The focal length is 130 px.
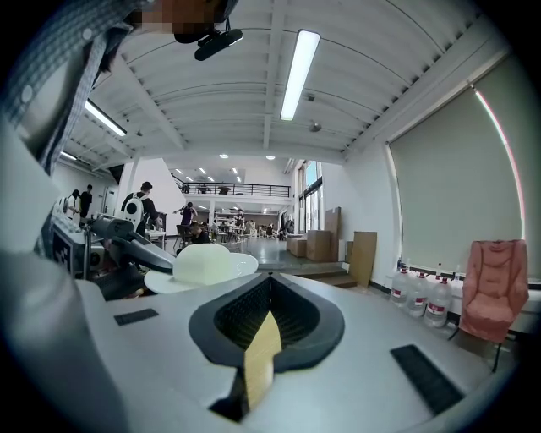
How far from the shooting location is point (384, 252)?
162.7cm

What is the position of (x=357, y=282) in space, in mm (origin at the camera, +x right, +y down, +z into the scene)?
(1610, 1277, 1959)

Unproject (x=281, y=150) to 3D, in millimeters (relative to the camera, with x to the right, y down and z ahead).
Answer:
(210, -1352, 2616)

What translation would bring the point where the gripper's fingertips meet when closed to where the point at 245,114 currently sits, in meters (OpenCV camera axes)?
(-0.408, -1.643, 1.642)

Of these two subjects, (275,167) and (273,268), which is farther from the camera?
(275,167)

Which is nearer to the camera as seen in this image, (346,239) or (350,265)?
(350,265)

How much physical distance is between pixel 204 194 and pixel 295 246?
4390 millimetres

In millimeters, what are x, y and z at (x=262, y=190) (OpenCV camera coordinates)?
(-357, -913, 5093)

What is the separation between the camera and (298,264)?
2.563 m

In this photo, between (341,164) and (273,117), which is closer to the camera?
(273,117)

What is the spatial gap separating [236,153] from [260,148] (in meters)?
0.549

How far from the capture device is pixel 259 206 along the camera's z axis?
5313 millimetres

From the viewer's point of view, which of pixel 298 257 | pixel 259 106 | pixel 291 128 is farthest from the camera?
pixel 298 257

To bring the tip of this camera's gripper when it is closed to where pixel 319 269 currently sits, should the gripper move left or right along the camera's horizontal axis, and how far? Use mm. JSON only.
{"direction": "right", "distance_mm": 991}

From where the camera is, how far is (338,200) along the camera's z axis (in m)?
3.090

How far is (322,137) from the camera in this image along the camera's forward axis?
7.607 feet

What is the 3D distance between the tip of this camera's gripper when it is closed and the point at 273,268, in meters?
2.623

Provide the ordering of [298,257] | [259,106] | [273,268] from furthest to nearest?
[298,257], [273,268], [259,106]

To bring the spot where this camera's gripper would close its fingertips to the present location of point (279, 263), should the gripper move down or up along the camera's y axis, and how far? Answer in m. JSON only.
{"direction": "down", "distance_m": 1.001}

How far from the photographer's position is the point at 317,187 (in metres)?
4.598

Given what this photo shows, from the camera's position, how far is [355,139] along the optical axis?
7.240 feet

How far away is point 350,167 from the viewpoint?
2605 mm

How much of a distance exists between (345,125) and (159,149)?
4188mm

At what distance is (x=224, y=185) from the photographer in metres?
5.048

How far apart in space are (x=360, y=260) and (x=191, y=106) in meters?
3.972

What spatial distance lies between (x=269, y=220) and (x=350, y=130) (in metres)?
4.225

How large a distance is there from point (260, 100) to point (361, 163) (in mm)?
2233
